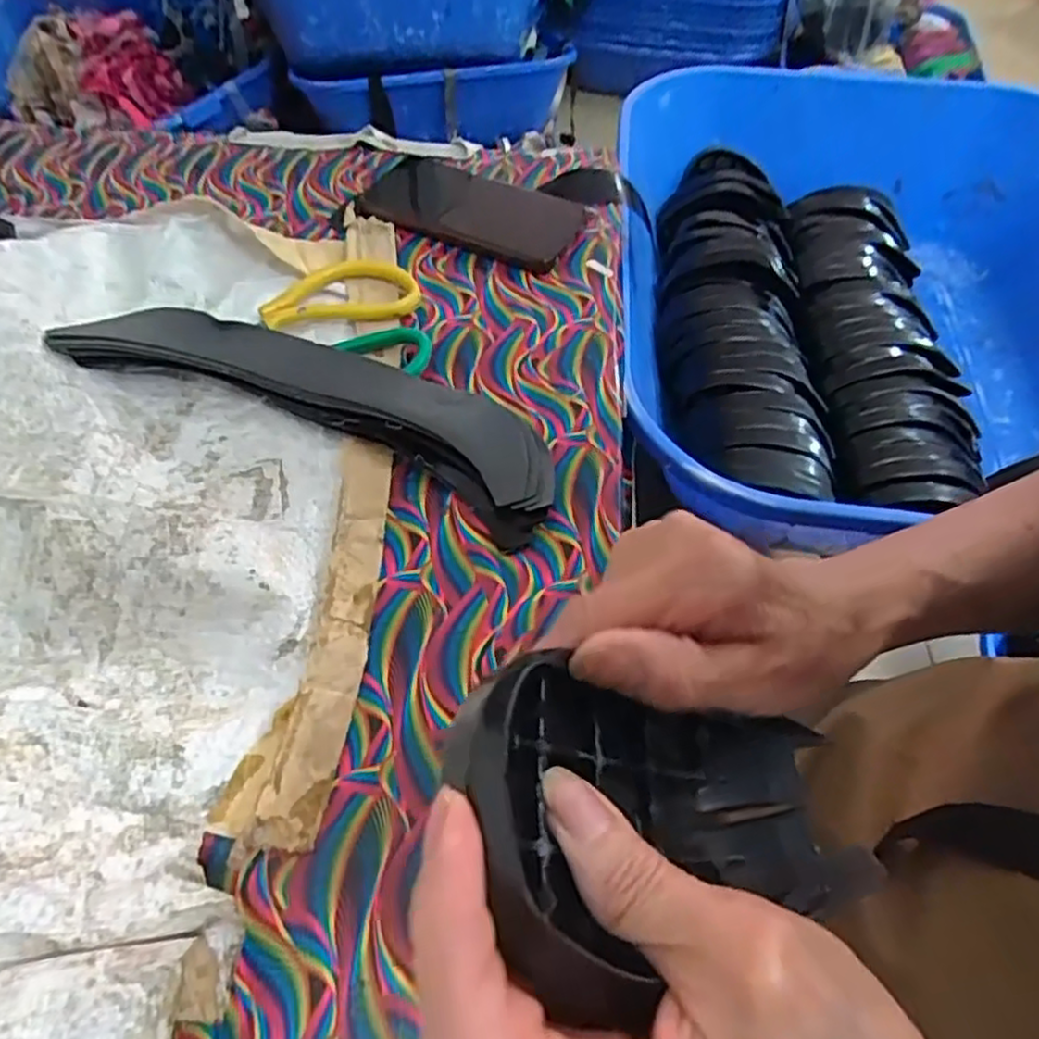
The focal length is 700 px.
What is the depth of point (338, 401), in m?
0.395
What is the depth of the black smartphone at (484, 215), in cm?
53.4
